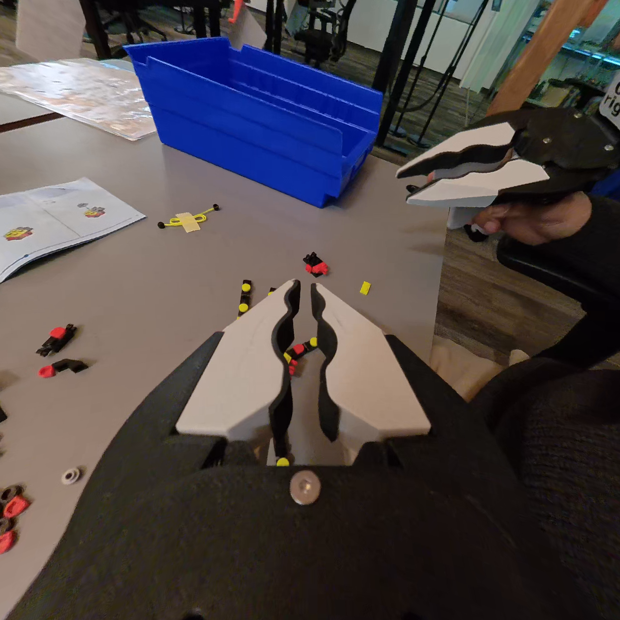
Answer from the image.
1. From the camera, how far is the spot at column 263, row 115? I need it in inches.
11.7
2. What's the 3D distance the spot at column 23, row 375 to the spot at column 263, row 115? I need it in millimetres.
325
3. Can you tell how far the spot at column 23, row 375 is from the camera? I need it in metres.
0.176
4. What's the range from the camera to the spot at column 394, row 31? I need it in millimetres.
1124
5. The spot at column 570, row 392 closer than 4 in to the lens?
No
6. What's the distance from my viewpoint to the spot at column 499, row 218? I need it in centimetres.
26.2
